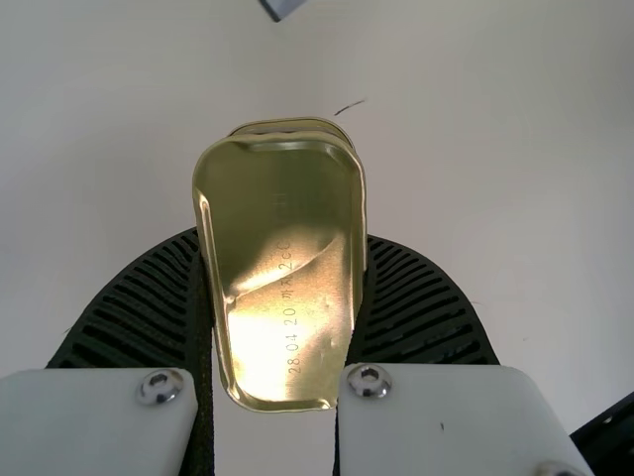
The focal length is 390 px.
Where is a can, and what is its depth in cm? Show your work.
Position in the image: (279, 269)
Edges: (207, 268), (367, 261)
Apparent size = √((367 - 207)² + (268 - 261)²) = 160 px
True size ≈ 4.6 cm
Depth = focal length × true size / apparent size = 390 × 4.6 / 160 = 11.2 cm
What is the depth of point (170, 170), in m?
0.256
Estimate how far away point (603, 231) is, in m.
0.261
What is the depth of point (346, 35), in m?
0.248
